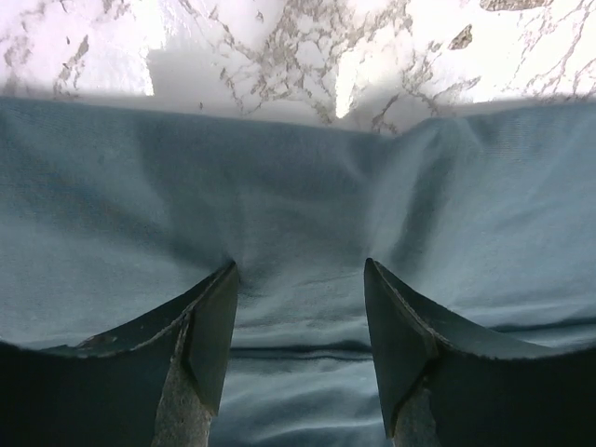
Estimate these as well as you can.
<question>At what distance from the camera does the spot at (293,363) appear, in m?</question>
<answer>About 0.185 metres.</answer>
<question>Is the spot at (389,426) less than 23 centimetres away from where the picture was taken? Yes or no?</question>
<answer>Yes.</answer>
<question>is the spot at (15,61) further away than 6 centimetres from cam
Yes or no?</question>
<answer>Yes.</answer>
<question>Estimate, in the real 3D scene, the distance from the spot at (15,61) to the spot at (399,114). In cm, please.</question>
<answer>Just about 11.7 centimetres.</answer>
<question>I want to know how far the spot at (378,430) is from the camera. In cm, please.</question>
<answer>That's 23.8 centimetres.</answer>
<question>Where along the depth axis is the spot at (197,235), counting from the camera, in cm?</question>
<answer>Estimated at 13.9 centimetres.</answer>
